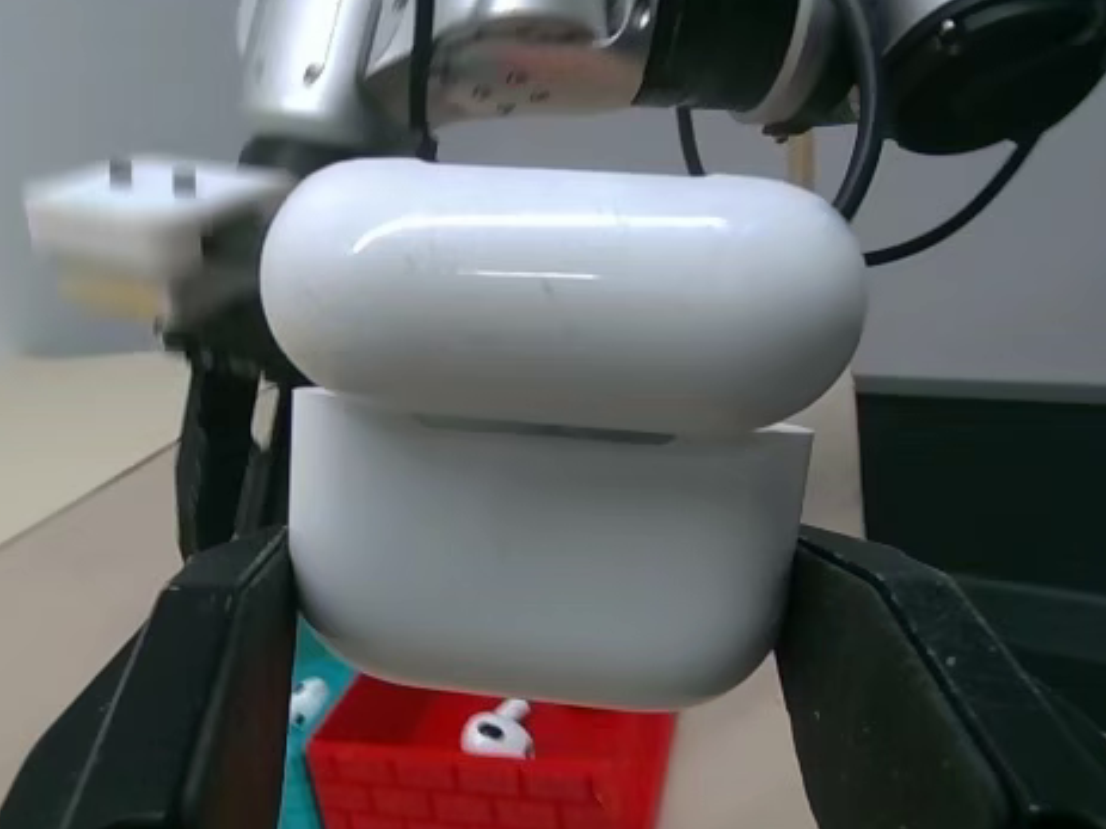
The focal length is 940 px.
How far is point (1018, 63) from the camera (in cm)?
28.0
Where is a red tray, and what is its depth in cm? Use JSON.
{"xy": [560, 820], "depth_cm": 19.2}
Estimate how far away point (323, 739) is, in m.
0.23
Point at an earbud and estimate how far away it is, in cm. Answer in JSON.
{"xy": [495, 732], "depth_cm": 23.6}
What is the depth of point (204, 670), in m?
0.07
